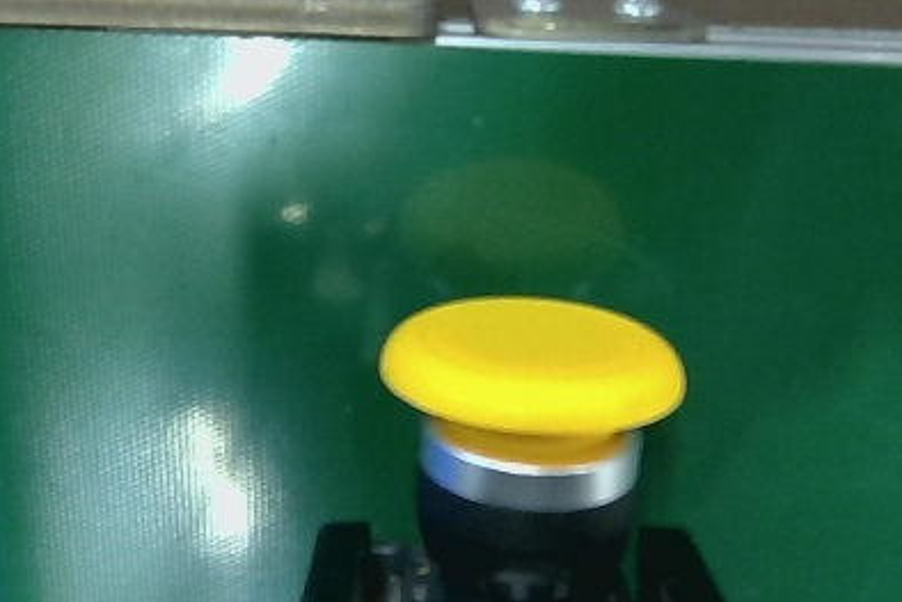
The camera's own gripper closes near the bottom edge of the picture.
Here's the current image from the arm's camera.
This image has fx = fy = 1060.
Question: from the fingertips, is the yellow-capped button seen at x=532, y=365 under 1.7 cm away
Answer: No.

